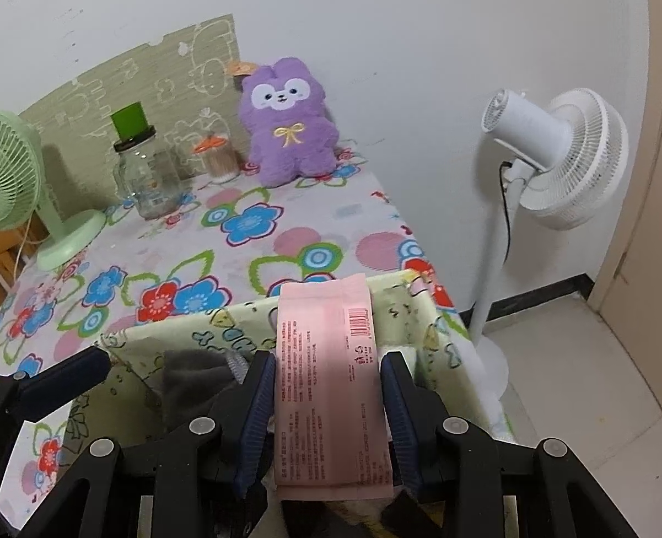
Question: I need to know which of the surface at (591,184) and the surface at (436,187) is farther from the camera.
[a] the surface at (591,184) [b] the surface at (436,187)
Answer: [b]

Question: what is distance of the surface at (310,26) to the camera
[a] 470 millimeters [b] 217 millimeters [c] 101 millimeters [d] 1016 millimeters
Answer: [a]

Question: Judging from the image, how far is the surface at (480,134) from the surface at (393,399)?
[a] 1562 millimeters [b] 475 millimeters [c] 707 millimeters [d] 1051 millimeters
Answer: [c]

